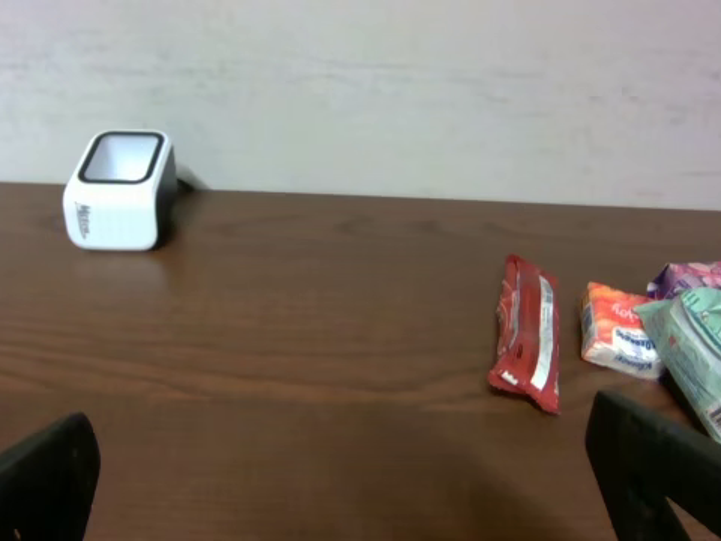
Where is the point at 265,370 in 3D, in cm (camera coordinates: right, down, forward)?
(-6.8, 7.1, 34.4)

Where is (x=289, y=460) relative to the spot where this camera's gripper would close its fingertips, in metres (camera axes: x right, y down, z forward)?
(-0.035, 0.077, 0.188)

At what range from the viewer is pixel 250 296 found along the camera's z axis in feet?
1.37

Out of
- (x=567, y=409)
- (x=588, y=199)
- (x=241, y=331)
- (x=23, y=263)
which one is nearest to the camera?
(x=567, y=409)

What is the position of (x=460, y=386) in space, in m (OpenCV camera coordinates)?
(0.069, 0.081, 0.344)

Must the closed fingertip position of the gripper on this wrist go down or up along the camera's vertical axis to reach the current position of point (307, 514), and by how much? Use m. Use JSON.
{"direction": "down", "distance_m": 0.095}

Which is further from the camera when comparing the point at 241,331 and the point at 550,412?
the point at 241,331

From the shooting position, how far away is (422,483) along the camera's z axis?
0.911 ft

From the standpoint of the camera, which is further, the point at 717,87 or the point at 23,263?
the point at 717,87

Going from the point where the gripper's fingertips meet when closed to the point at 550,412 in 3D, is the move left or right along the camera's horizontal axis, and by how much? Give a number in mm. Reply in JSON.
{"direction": "right", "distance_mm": 132}

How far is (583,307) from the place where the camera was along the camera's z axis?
0.41 metres

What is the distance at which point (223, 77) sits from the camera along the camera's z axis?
1.761 feet

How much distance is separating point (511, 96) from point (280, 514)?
1.625ft

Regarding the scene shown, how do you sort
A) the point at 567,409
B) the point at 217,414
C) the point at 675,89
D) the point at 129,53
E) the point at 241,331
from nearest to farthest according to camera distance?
the point at 217,414
the point at 567,409
the point at 241,331
the point at 129,53
the point at 675,89

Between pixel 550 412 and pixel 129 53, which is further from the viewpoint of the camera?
pixel 129 53

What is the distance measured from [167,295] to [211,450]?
17.2 centimetres

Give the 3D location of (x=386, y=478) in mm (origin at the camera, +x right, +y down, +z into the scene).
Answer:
(15, 118, 279)

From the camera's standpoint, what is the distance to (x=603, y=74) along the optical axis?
0.55 meters

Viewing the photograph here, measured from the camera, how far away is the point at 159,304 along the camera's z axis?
40.0cm

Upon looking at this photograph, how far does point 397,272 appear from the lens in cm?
46.9

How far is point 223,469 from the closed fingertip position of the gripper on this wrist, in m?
0.21

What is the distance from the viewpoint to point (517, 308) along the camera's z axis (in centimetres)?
38.8

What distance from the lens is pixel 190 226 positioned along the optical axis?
0.52 metres

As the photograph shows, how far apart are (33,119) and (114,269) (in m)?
0.27

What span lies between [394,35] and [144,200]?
311 millimetres

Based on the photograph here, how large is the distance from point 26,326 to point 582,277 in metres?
0.49

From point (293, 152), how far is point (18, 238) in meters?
0.31
